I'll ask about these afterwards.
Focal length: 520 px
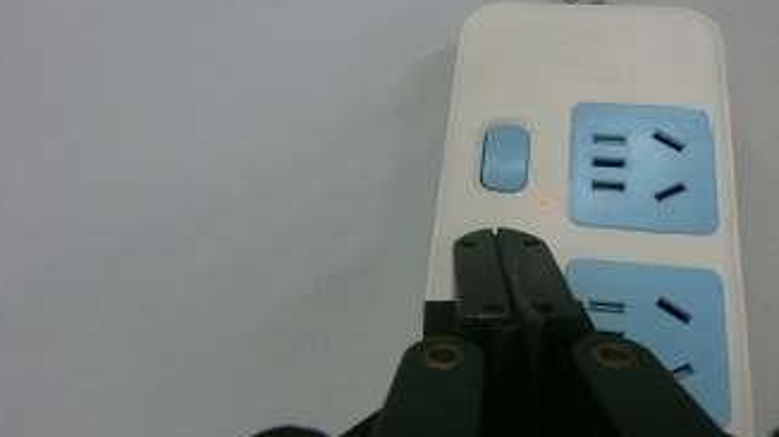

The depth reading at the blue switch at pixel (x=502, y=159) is 12.9 centimeters.
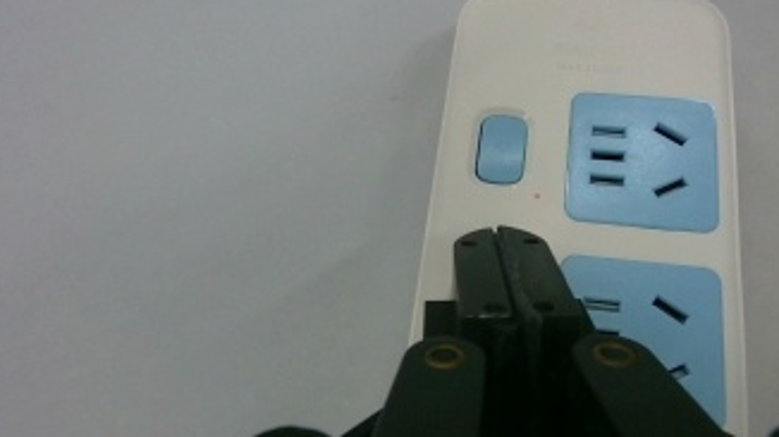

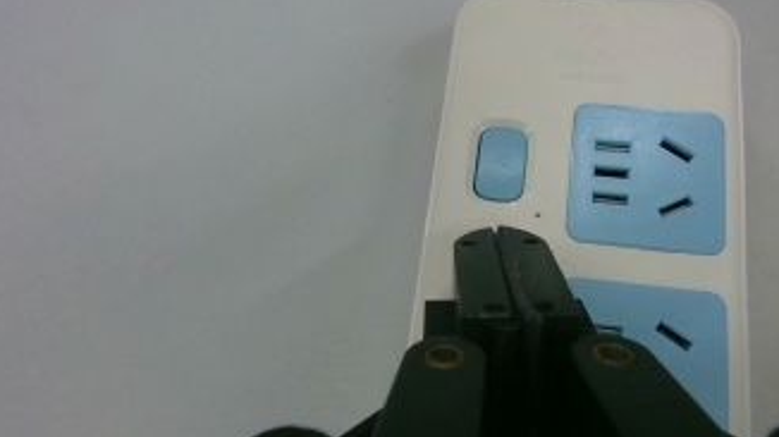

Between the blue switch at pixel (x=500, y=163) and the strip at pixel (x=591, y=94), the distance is 2.8 centimeters.
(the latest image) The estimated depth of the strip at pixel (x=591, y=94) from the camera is 12.3 centimeters.
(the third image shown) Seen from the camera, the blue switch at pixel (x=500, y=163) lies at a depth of 12.0 centimeters.
